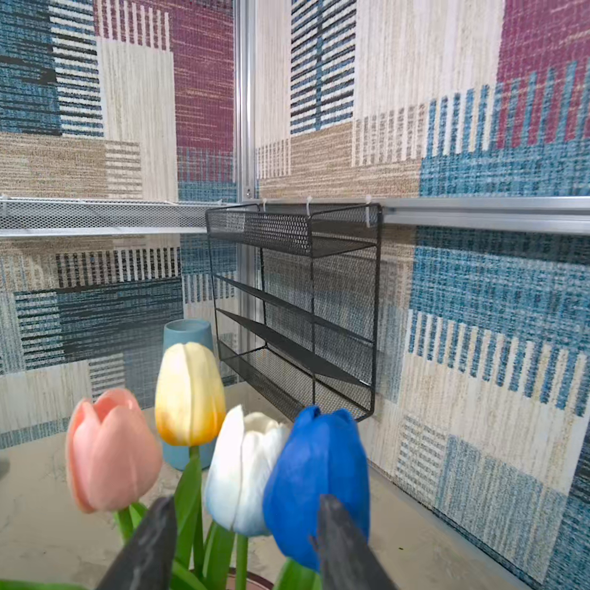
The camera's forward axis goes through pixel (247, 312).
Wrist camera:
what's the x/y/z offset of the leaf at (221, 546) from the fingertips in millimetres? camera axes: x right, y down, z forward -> (-10, 49, 70)
